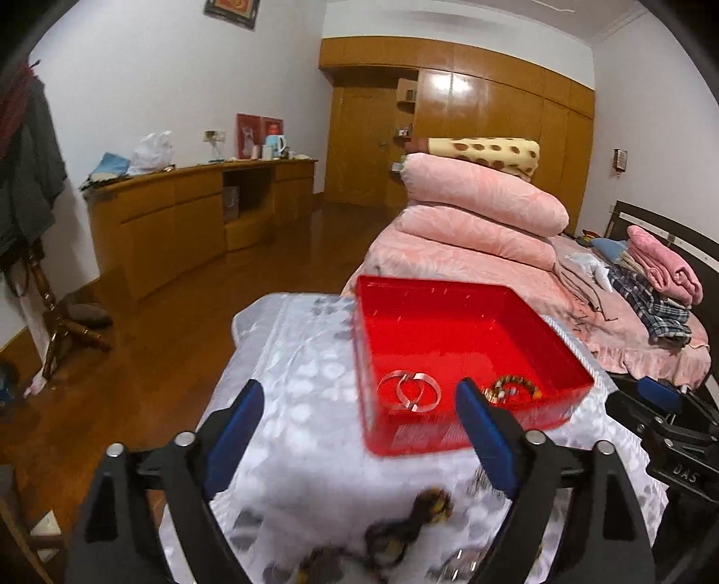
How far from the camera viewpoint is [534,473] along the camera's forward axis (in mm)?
50

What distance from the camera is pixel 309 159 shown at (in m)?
2.399

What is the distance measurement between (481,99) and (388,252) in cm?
296.5

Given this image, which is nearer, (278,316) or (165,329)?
(278,316)

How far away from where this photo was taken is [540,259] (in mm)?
856

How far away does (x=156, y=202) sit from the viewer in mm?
1033

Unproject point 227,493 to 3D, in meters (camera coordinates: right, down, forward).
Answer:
(-0.102, 0.145, 0.158)

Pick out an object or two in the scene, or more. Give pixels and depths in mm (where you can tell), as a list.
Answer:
- brown bead bracelet (512, 387)
- dark beaded string (404, 525)
- red plastic tray (454, 292): 393 mm
- wooden sideboard (188, 211): 1268 mm
- white patterned cloth (305, 404): 252 mm
- wooden floor (148, 359): 870 mm

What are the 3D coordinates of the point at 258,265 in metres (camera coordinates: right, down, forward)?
(-0.642, -0.260, 1.660)

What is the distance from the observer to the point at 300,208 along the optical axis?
2539mm

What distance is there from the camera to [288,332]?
34.7 cm

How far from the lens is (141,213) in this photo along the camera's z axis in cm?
96.8

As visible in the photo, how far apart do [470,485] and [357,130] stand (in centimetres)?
406.2

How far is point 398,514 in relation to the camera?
164 mm

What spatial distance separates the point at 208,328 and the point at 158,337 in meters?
0.251

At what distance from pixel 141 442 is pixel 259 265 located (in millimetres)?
1282

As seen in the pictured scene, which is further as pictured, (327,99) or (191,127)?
(327,99)

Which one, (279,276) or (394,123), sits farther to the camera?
(394,123)
